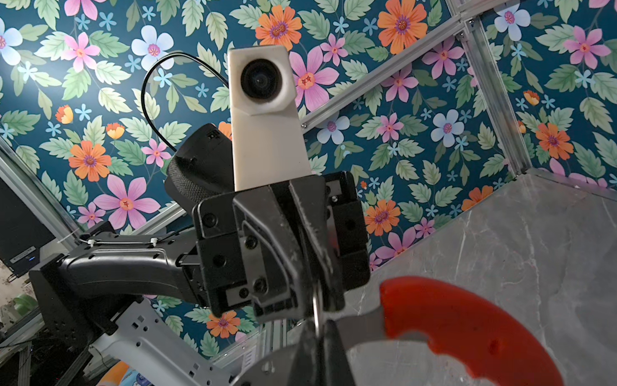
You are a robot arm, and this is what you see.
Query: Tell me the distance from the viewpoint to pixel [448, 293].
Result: 116 mm
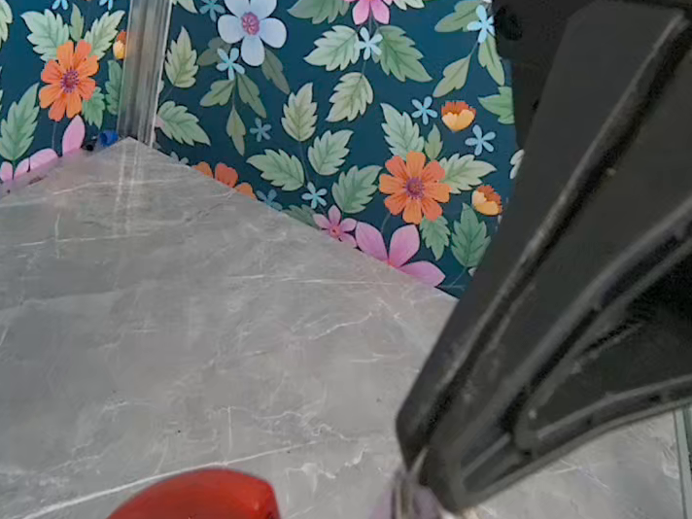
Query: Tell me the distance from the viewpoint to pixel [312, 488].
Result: 506 mm
